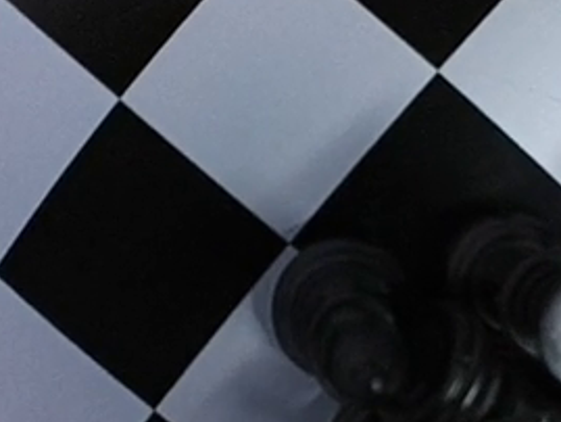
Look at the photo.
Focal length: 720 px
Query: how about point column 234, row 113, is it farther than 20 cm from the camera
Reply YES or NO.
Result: NO
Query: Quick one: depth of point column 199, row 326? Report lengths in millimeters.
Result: Somewhere near 100 mm.
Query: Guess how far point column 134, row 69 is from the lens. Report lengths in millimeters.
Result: It's about 99 mm away.
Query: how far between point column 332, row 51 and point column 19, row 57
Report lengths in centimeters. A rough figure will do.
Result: Somewhere around 5 cm.
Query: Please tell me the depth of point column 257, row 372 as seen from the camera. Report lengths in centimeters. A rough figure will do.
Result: It's 10 cm away.
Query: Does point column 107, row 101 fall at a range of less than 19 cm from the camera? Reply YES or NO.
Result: YES
